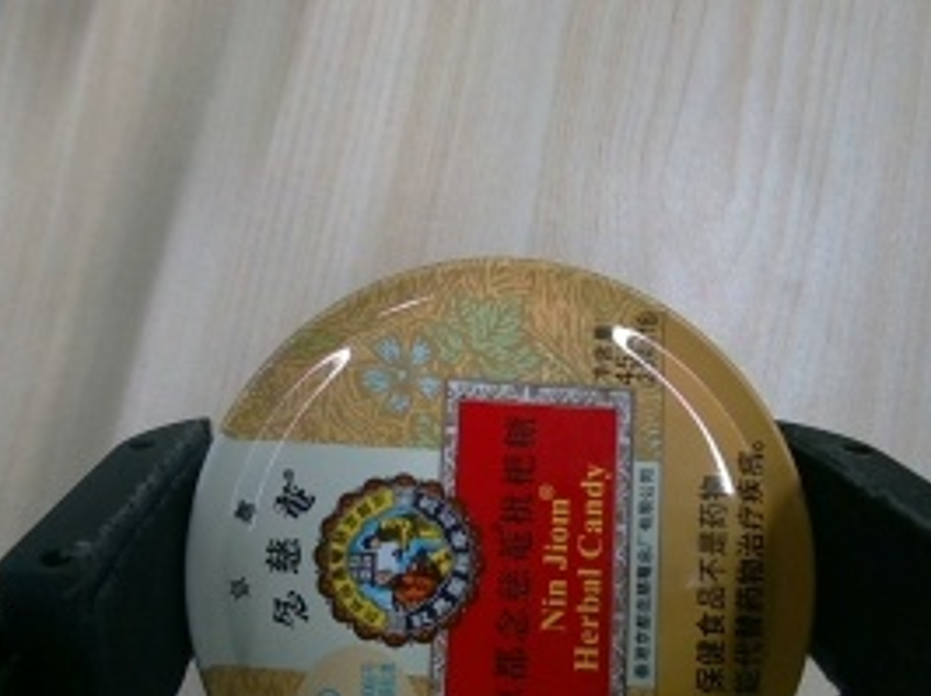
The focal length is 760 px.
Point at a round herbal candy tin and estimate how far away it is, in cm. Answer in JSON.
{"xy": [498, 536], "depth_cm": 8.1}
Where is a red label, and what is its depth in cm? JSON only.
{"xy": [530, 666], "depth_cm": 8.0}
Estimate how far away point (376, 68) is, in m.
0.156
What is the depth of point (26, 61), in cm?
15.4
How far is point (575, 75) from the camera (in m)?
0.157
